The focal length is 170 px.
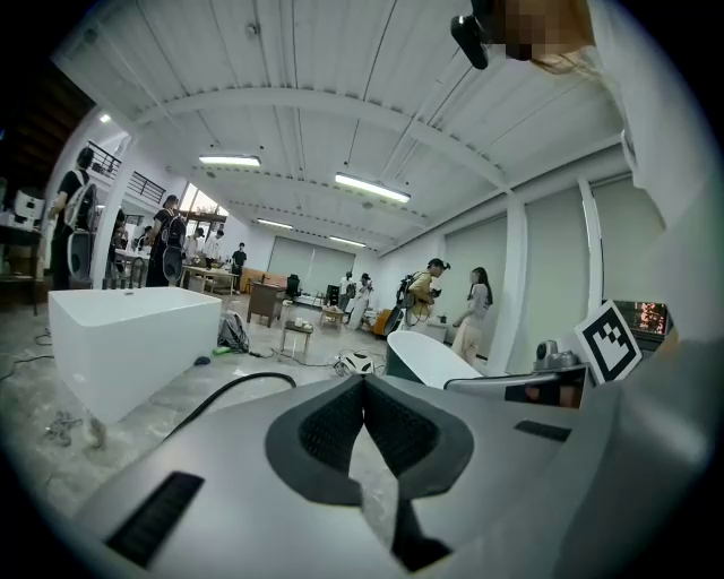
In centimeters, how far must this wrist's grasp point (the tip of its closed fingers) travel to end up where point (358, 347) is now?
303.7

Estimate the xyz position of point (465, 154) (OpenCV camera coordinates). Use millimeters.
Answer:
(1244, -1624, 1495)

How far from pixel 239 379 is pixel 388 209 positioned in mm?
3671

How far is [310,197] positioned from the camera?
3.676m

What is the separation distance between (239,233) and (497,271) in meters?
6.893

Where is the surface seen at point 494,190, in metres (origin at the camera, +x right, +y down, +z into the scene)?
(1.882, -1.418, 1.804)

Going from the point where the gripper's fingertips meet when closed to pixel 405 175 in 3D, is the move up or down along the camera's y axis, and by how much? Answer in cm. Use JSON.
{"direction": "up", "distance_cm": 189.6}

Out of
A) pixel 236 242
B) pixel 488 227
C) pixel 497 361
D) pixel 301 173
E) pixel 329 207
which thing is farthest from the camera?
pixel 236 242

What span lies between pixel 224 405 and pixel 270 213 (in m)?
5.465

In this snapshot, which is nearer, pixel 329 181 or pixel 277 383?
pixel 277 383

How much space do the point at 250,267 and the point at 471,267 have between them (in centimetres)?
608.3

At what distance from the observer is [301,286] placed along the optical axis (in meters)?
5.433

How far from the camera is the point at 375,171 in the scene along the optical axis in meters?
2.400

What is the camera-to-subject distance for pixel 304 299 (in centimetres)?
547.7

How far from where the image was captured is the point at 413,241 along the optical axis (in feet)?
14.838

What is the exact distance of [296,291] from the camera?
541.5cm

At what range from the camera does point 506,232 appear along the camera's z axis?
6.434ft

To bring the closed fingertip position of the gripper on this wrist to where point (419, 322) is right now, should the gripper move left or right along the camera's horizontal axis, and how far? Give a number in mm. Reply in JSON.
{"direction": "right", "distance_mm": 754}

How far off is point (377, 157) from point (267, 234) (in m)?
4.480

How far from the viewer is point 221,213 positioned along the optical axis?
4.568 meters

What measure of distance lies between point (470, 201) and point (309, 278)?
4.768 meters

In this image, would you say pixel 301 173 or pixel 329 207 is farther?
pixel 329 207

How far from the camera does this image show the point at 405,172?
228.3cm

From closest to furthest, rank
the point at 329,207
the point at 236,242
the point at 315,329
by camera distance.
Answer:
the point at 315,329 < the point at 329,207 < the point at 236,242

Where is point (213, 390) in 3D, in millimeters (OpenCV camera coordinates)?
(-1118, 756, 955)

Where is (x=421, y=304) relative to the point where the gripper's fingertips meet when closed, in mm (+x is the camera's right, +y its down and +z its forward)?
(768, 108, 1966)
